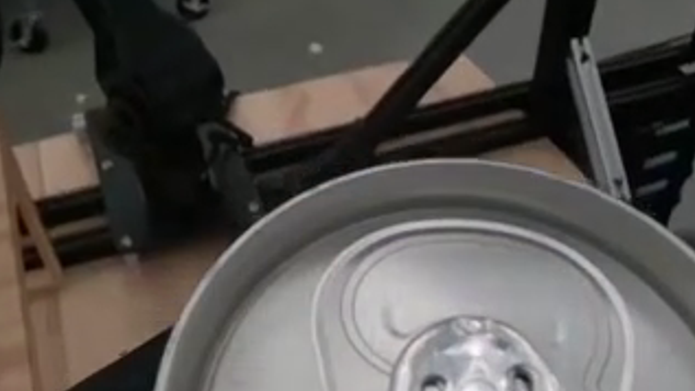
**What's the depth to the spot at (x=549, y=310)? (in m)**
0.07 m

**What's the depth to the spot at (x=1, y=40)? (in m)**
2.56 m

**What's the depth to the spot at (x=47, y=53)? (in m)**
2.51 m

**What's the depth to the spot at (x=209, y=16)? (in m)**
2.72 m

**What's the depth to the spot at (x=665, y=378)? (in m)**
0.06 m

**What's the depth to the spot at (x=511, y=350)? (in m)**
0.06 m

